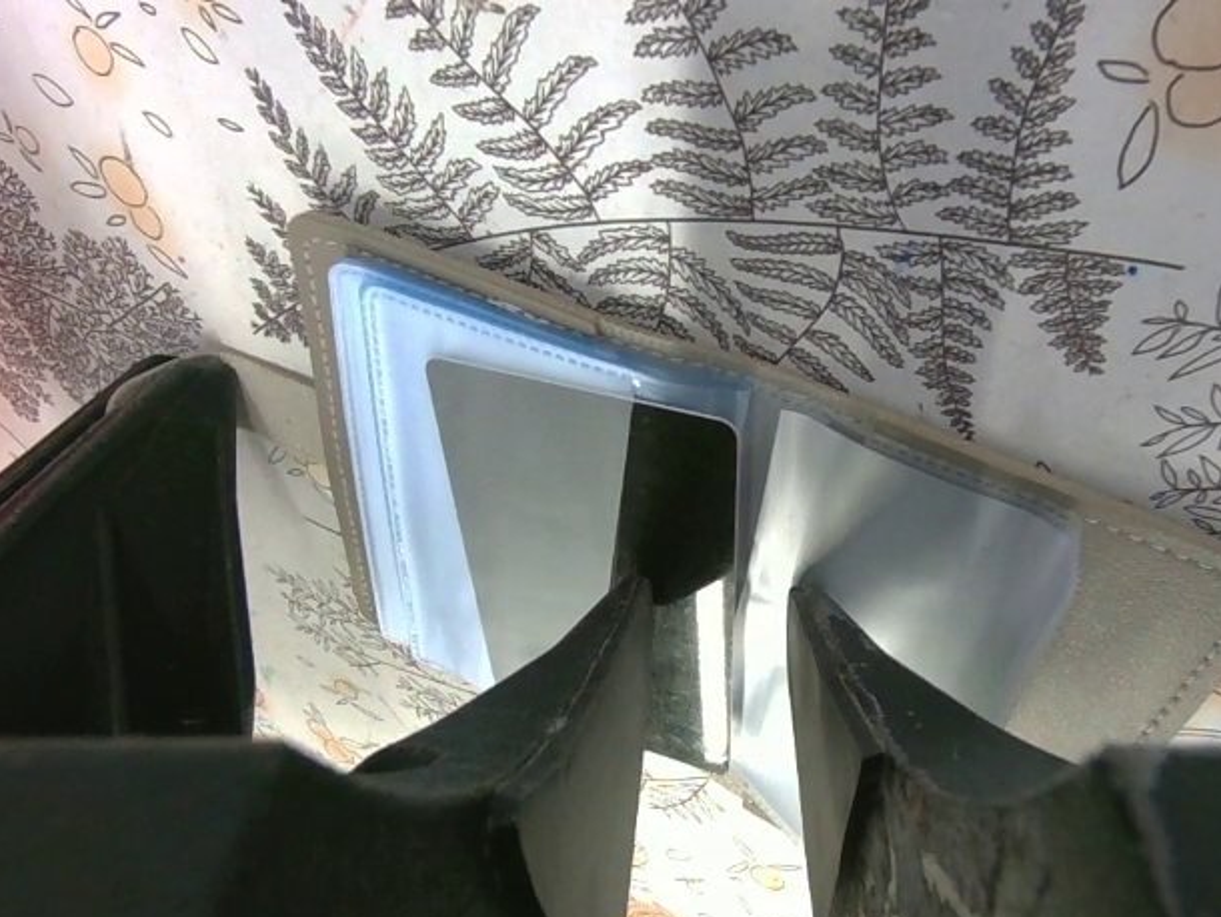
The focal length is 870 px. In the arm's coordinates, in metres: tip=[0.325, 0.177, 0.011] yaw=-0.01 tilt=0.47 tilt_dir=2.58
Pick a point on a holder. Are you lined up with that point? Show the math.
Holder: at (1169, 599)
Spot straight below the gripper: (725, 588)
Error right in the image ≈ 0.067 m
Error up in the image ≈ 0.018 m
Image right, in the arm's axes = (cos(yaw), sin(yaw)) = (cos(-0.01), sin(-0.01)) = (1.000, -0.010)
Image up, in the arm's axes = (-sin(yaw), cos(yaw)) = (0.010, 1.000)
Move = error right · image right + error up · image up = 0.067 · (1.000, -0.010) + 0.018 · (0.010, 1.000) = (0.067, 0.017) m
New position = tip + move = (0.325, 0.177) + (0.067, 0.017) = (0.392, 0.194) m
Distance to move = √(0.067² + 0.017²) = 0.069 m
Lined up (within 0.02 m)? 0.069 ≥ 0.02, so no
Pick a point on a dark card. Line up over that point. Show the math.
Dark card: at (687, 501)
Spot straight below the gripper: (725, 588)
Error right in the image ≈ -0.006 m
Error up in the image ≈ 0.017 m
Image right, in the arm's axes = (cos(yaw), sin(yaw)) = (cos(-0.01), sin(-0.01)) = (1.000, -0.010)
Image up, in the arm's axes = (-sin(yaw), cos(yaw)) = (0.010, 1.000)
Move = error right · image right + error up · image up = -0.006 · (1.000, -0.010) + 0.017 · (0.010, 1.000) = (-0.006, 0.017) m
New position = tip + move = (0.325, 0.177) + (-0.006, 0.017) = (0.319, 0.194) m
Distance to move = √((-0.006)² + 0.017²) = 0.018 m
Lined up to begin with (within 0.02 m)? 0.018 < 0.02, so yes
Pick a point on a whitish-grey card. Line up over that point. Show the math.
Whitish-grey card: at (521, 481)
Spot straight below the gripper: (725, 588)
Error right in the image ≈ -0.039 m
Error up in the image ≈ 0.014 m
Image right, in the arm's axes = (cos(yaw), sin(yaw)) = (cos(-0.01), sin(-0.01)) = (1.000, -0.010)
Image up, in the arm's axes = (-sin(yaw), cos(yaw)) = (0.010, 1.000)
Move = error right · image right + error up · image up = -0.039 · (1.000, -0.010) + 0.014 · (0.010, 1.000) = (-0.039, 0.014) m
New position = tip + move = (0.325, 0.177) + (-0.039, 0.014) = (0.286, 0.191) m
Distance to move = √((-0.039)² + 0.014²) = 0.041 m
Lined up to begin with (within 0.02 m)? 0.041 ≥ 0.02, so no
